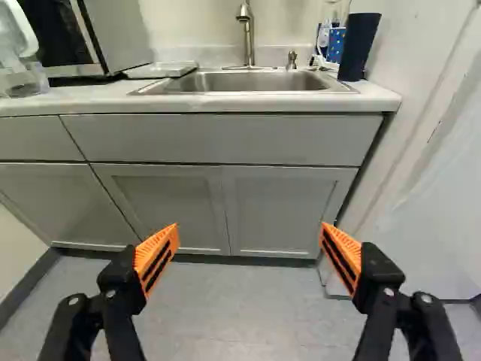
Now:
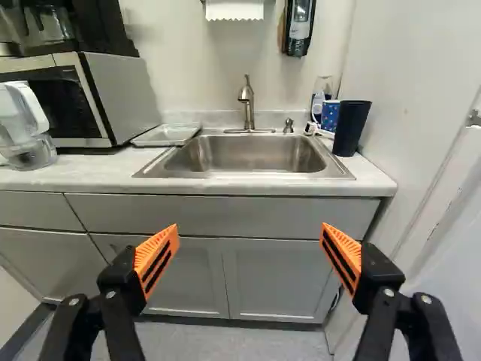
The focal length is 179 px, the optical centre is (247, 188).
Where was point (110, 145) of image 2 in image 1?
[102, 72]
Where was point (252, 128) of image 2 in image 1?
[253, 64]
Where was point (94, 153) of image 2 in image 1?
[86, 84]
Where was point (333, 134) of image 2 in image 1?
[338, 63]
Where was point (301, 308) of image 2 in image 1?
[297, 243]
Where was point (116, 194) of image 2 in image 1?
[112, 115]
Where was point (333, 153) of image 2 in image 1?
[338, 79]
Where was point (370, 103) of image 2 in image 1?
[379, 15]
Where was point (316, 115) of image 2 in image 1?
[321, 48]
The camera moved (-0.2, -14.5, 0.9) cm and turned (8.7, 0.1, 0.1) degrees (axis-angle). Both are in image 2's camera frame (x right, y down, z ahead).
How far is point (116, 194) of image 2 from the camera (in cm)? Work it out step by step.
Match in image 1: (112, 115)
Lens distortion: small
Without the rotation = (112, 115) rotated by (-8.7, -0.1, -0.1) degrees = (118, 145)
Shift in y = 145 - 194 = -49 px
Pixels from centre = 145 - 188 = -43 px
Depth = (focal length * move down - pixels from centre * move ahead) / shift = (179 * (-14.5) - (-43) * 0.9) / (-49) = (-2595.5 - (-38.7)) / (-49) = -2556.8 / (-49) = 52.2 cm
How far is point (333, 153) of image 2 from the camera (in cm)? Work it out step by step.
Match in image 1: (338, 79)
Lens distortion: small
Without the rotation = (338, 79) rotated by (-8.7, -0.1, -0.1) degrees = (331, 113)
Shift in y = 113 - 153 = -40 px
Pixels from centre = 113 - 188 = -75 px
Depth = (focal length * move down - pixels from centre * move ahead) / shift = (179 * (-14.5) - (-75) * 0.9) / (-40) = (-2595.5 - (-67.5)) / (-40) = -2528 / (-40) = 63.2 cm
